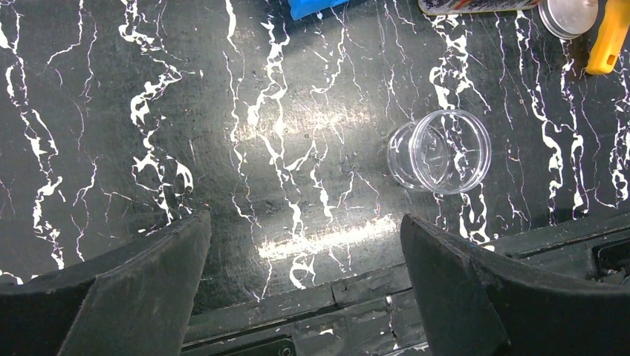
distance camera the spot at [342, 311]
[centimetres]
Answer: 34.7 centimetres
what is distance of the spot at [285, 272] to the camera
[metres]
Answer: 0.329 metres
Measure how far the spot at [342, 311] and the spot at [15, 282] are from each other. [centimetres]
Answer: 30.5 centimetres
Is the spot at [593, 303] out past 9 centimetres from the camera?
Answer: No
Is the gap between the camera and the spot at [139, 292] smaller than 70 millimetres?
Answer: No
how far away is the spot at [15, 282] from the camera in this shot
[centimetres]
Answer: 27.6 centimetres
